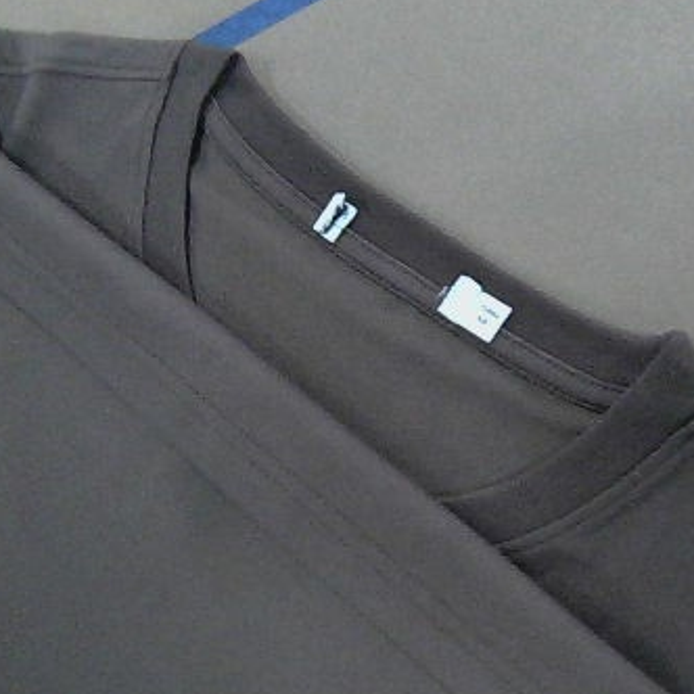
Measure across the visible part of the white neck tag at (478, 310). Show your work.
Physical size ≈ 1.9 cm
Edges: (448, 290), (500, 325)
Size in pixels = √((500 - 448)² + (325 - 290)²) = 63 px
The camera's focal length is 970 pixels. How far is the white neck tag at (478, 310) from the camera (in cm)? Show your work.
Depth = focal length × physical size / size in pixels = 970 × 1.9 / 63 = 29.3 cm
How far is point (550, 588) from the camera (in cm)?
27.8
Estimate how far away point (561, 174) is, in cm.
27.8
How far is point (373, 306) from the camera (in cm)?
29.4
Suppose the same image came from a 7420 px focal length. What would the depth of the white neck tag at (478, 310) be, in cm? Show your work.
Depth = focal length × physical size / size in pixels = 7420 × 1.9 / 63 = 223.8 cm
